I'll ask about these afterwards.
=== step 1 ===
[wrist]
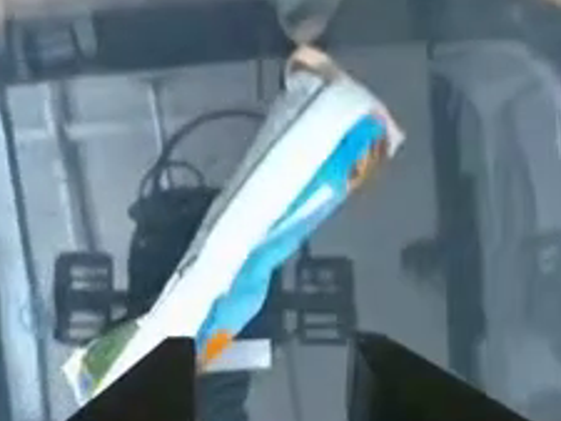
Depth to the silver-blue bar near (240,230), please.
22.5 cm.
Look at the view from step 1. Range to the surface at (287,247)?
23.9 cm.
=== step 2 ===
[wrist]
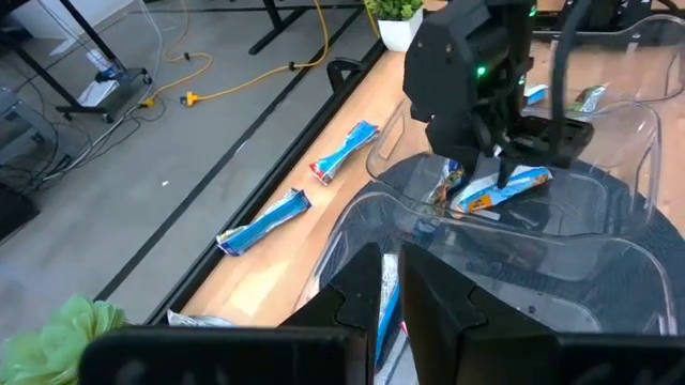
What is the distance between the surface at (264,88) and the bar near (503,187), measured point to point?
244.1 cm.
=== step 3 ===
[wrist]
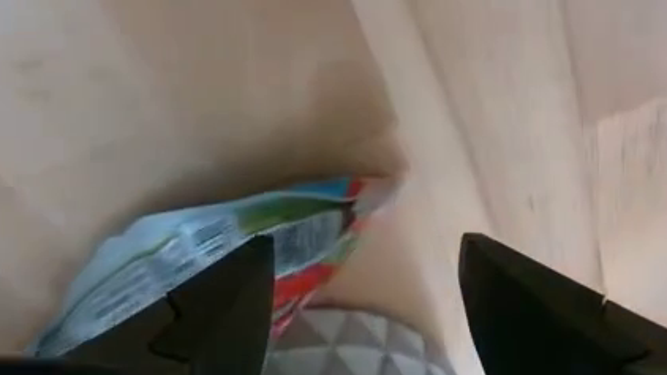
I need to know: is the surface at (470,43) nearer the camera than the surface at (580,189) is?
Yep.
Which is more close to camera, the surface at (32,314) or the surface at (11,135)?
The surface at (11,135).
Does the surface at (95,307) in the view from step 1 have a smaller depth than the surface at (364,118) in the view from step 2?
Yep.
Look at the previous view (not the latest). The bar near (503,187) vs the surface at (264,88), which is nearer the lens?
The bar near (503,187).
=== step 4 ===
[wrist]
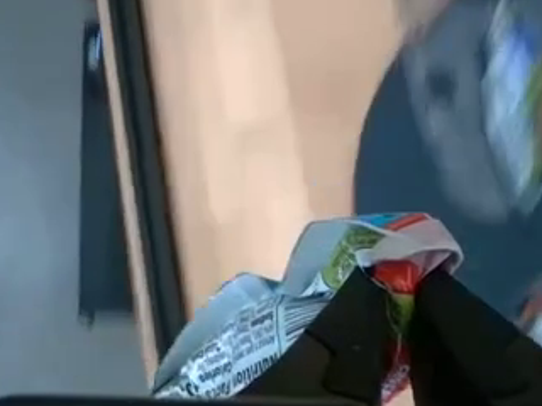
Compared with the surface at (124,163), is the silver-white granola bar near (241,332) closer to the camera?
Yep.
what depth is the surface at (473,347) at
6.8 cm.
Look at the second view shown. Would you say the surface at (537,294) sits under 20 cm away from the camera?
Nope.
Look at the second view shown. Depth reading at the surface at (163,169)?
223.3 cm.
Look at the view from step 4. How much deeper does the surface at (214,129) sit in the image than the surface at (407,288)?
30.3 cm.
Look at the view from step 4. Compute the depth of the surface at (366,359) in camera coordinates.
6.8 cm.
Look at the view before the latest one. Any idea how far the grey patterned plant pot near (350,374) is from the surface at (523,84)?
8.7 cm.
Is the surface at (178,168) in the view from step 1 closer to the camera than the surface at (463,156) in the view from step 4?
Yep.
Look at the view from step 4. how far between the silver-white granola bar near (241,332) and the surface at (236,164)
27.3 cm.
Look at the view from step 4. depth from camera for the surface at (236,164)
39.0 cm.
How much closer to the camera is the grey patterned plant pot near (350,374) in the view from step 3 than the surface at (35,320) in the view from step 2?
153.9 cm.
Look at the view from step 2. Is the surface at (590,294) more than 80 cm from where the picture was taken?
Nope.
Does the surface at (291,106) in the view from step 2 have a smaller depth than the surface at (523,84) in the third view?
Nope.
